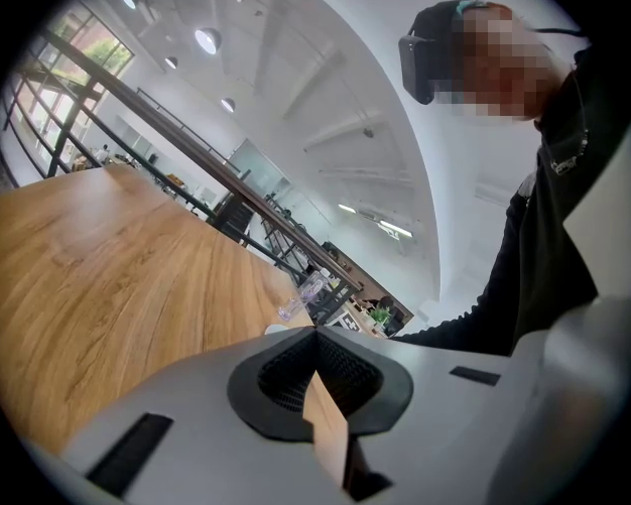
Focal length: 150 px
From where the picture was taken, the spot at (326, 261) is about 888mm away.
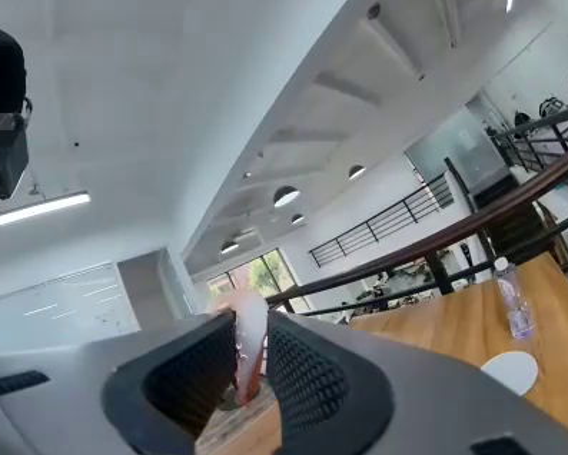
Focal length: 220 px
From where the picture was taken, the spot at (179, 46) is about 1473mm away.
